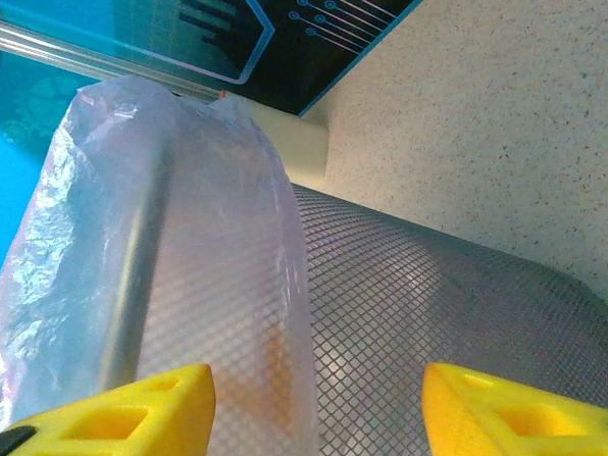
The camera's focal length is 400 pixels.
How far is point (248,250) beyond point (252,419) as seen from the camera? ~0.021 meters
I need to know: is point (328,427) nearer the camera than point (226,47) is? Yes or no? yes
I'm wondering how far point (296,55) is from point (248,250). ~0.701 meters
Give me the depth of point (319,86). ~0.840 meters
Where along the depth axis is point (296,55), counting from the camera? ~0.751 meters
